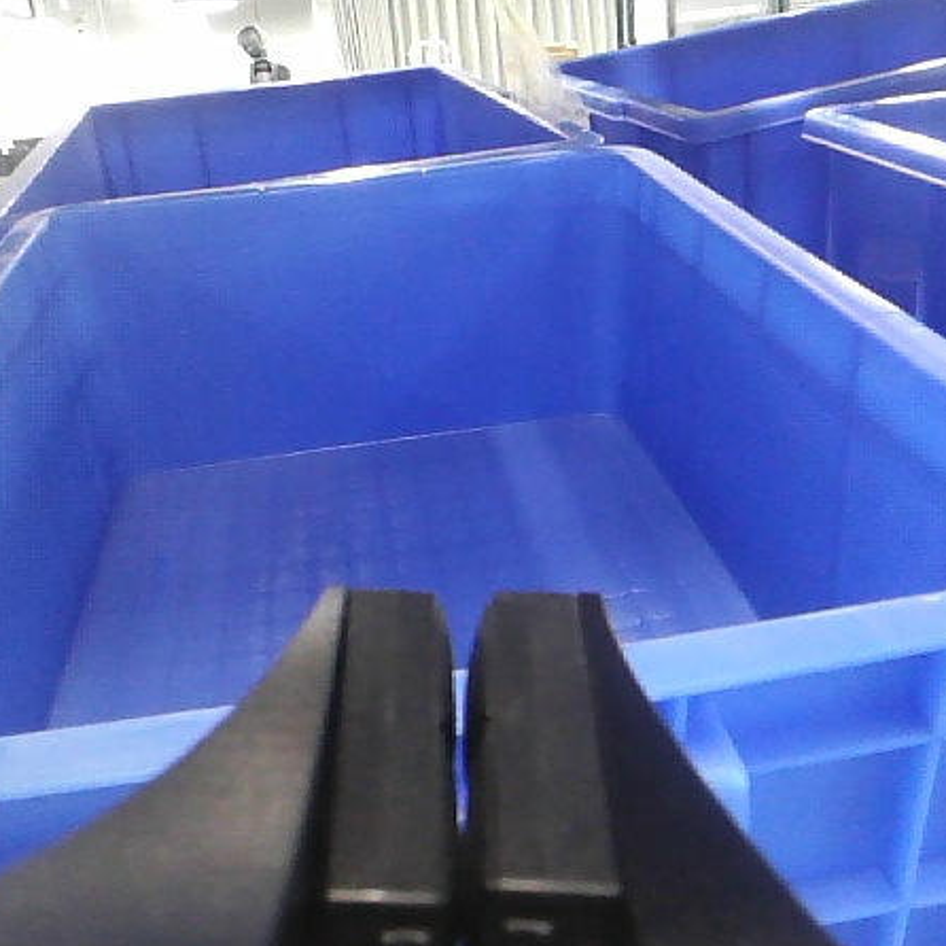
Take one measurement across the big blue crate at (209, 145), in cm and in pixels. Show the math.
Actual span ≈ 36.1 cm
Edge pixels: (2, 184), (492, 93)
Apparent span = √((492 − 2)² + (184 − 93)²) = 498 px
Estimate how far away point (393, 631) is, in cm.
11.3
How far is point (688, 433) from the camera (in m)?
0.50
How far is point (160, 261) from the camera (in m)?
0.55
